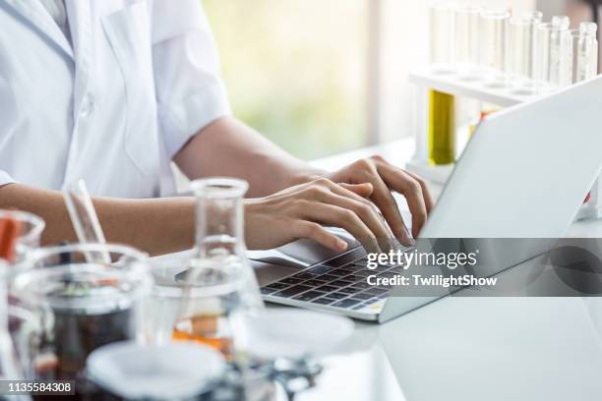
Can you tell how far the erlenmeyer flask at <224, 232> is from the camera?
About 112 cm.
